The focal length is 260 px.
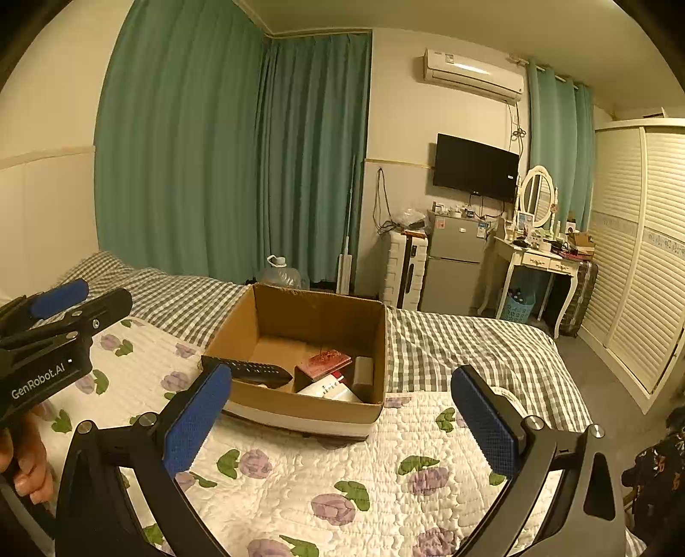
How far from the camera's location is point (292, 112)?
6.195ft

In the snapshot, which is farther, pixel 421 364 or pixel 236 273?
pixel 236 273

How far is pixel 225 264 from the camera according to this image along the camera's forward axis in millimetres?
1804

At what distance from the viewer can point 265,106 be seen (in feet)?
5.978

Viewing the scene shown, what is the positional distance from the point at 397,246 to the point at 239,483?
64.70 inches

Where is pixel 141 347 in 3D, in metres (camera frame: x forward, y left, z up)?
(0.364, 0.362, -0.108)

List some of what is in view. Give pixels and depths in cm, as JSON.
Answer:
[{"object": "checked bed", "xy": [470, 346], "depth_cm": 46.3}, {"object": "red book", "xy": [324, 363], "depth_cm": 38.4}, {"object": "black remote", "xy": [253, 371], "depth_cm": 30.9}, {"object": "open cardboard box", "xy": [299, 407], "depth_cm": 26.4}, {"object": "floral quilt", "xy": [299, 479], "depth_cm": 25.1}]

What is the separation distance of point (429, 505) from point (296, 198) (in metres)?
2.257

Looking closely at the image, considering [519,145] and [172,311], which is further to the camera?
[519,145]

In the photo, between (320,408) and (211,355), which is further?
(211,355)

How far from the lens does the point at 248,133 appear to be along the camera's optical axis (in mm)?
1793

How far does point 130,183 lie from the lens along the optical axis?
0.849m

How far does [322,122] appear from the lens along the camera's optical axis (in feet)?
6.163

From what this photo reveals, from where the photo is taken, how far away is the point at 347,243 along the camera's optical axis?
88.18 inches

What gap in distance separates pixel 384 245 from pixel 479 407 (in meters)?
1.926

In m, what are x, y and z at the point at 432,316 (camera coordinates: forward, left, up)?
(0.588, -0.212, -0.068)

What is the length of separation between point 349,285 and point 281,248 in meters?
0.707

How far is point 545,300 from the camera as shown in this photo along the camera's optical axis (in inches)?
75.39
